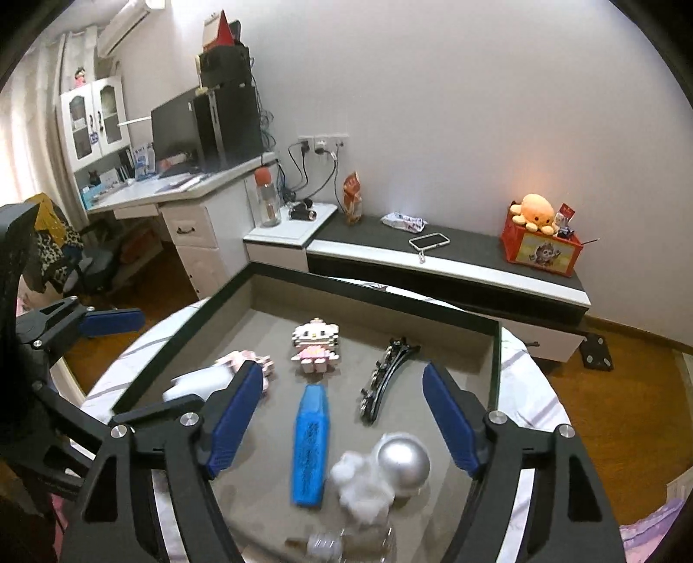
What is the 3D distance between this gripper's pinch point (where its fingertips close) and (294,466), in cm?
10.8

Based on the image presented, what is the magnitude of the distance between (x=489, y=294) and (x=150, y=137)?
2314 mm

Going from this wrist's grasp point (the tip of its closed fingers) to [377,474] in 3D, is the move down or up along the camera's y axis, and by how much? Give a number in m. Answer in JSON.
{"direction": "down", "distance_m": 0.066}

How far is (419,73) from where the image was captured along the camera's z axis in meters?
0.738

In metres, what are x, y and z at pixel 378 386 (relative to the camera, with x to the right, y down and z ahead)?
(0.033, 0.077, 0.222)

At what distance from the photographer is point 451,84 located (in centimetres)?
72.7

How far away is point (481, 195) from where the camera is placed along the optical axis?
38.75 inches

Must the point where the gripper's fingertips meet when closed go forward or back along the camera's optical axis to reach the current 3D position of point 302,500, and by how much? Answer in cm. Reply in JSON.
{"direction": "forward", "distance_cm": 2.1}

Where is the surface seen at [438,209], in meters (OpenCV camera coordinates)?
(0.440, -0.394, 1.104)

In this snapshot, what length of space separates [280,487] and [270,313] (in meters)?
0.200

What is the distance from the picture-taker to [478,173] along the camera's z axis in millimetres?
927

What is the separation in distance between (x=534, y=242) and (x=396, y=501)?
40.44 inches

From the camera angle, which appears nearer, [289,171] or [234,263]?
[234,263]

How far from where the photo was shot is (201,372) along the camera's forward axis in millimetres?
180

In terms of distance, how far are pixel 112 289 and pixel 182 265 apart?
0.656m

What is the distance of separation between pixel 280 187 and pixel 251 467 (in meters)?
1.287

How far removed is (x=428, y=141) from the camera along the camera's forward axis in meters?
0.924

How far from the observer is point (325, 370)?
0.810ft

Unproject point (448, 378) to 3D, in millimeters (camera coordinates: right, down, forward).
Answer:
(43, 33, 98)

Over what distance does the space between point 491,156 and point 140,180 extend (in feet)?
7.277

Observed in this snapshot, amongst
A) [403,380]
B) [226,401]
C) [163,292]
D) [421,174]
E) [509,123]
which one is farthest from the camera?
[163,292]

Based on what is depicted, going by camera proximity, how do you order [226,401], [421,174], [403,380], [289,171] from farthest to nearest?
[289,171]
[421,174]
[403,380]
[226,401]

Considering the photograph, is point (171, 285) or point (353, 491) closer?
point (353, 491)

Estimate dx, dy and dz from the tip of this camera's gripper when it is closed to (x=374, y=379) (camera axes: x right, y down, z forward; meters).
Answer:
(0.028, 0.038, 0.103)

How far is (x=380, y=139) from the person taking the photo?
989 mm

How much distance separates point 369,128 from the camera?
38.29 inches
